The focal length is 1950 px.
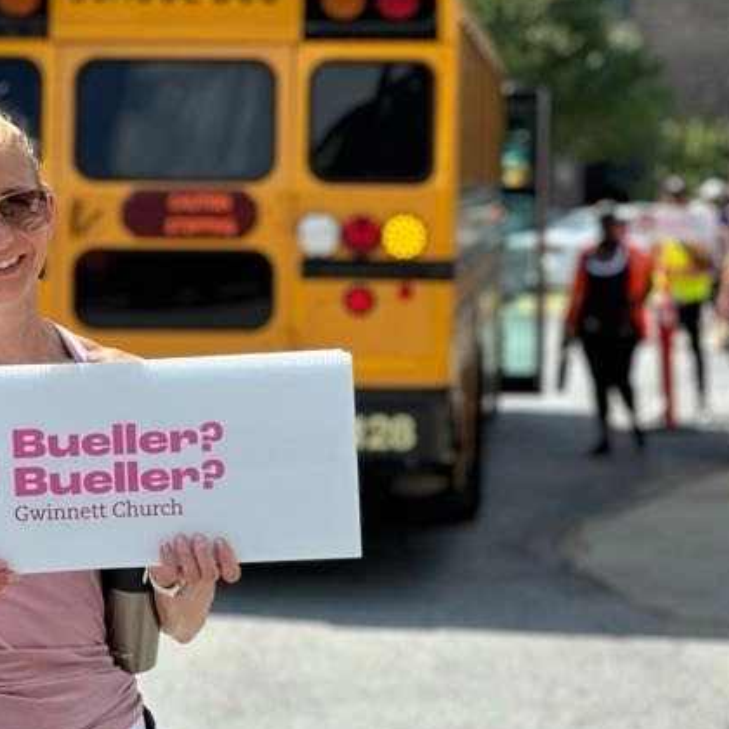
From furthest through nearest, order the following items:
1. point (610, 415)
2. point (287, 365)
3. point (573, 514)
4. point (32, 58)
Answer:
point (610, 415) > point (573, 514) > point (32, 58) > point (287, 365)

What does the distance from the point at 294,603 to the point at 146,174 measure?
5.97 ft

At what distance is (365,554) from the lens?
8740 mm

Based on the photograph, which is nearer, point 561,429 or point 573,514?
point 573,514

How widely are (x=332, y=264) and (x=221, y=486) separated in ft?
17.6

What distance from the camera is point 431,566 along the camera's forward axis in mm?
8627

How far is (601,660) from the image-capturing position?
6.80 metres

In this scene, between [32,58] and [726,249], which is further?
[726,249]

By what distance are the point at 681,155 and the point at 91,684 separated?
43192mm

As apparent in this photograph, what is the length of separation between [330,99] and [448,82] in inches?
18.8

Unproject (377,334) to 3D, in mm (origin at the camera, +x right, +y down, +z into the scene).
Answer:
(52, -122, 7794)

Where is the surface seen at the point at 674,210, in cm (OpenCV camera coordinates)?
(220, -109, 1385)

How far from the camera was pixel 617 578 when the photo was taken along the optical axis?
8261 mm

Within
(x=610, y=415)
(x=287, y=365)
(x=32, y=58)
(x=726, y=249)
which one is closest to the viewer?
(x=287, y=365)

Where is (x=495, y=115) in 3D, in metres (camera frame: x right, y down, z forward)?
(0.80, -1.52, 11.92)

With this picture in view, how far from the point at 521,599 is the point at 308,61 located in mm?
2318

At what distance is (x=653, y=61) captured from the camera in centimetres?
4207

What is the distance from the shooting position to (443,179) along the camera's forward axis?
7801mm

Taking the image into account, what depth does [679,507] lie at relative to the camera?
10.1 meters

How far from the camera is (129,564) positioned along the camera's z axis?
2434 millimetres

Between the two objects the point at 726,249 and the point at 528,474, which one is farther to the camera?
the point at 726,249

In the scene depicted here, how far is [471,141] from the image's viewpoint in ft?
29.7

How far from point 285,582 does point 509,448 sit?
4592 millimetres
